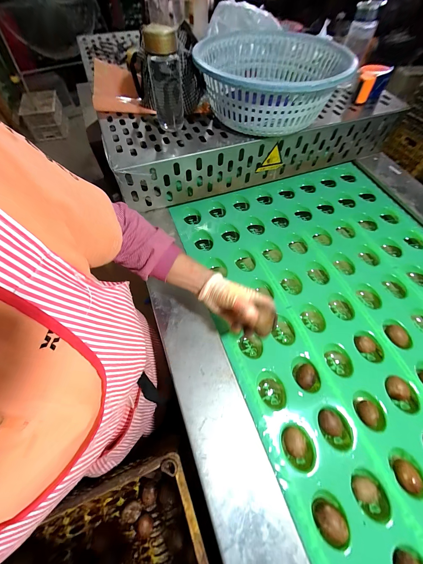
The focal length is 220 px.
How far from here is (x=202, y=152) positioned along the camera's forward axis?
0.550 metres

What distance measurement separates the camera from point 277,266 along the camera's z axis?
1.913 feet

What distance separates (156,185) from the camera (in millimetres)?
579

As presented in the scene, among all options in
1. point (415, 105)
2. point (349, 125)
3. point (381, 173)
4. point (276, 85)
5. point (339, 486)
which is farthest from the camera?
point (415, 105)

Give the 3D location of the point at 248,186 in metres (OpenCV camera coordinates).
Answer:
(0.118, -0.306, 0.710)

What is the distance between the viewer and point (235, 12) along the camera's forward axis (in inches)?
22.38

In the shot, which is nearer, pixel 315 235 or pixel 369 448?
pixel 369 448

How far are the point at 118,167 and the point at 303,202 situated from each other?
0.539 metres

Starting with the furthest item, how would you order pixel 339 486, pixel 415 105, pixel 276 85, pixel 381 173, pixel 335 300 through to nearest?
pixel 415 105, pixel 381 173, pixel 335 300, pixel 276 85, pixel 339 486

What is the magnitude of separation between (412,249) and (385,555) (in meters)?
0.647

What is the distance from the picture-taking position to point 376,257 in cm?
60.3

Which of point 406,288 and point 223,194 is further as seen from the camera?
point 223,194

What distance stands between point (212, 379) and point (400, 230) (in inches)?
26.62

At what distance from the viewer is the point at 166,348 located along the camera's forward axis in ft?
1.499

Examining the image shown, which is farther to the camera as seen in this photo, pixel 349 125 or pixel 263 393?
pixel 349 125

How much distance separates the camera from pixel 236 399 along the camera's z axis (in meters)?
0.418

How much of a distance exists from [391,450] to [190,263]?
0.500 m

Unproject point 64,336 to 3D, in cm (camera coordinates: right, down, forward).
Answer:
(-12.8, 4.8, 19.4)

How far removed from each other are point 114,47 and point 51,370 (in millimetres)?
1172

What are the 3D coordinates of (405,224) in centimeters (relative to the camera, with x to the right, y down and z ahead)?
(56.8, -16.8, 65.0)

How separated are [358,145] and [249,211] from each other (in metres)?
0.451

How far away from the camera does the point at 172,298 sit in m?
0.516

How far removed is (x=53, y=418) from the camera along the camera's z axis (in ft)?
0.642
